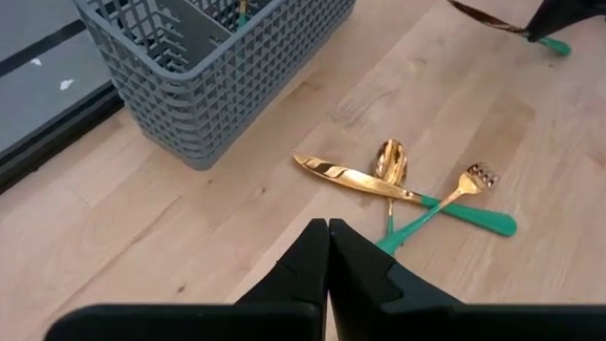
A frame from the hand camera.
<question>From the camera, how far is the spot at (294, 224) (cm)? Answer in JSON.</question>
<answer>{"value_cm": 31.2}</answer>
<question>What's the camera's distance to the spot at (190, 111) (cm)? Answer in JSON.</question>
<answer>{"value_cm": 24.3}</answer>
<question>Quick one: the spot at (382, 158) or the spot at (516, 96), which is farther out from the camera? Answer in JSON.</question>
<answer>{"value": "spot at (516, 96)"}</answer>
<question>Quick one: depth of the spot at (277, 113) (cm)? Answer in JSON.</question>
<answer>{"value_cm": 36.5}</answer>
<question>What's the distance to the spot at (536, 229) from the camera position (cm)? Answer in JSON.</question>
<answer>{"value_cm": 34.4}</answer>
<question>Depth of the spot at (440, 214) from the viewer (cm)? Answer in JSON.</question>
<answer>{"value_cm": 33.7}</answer>
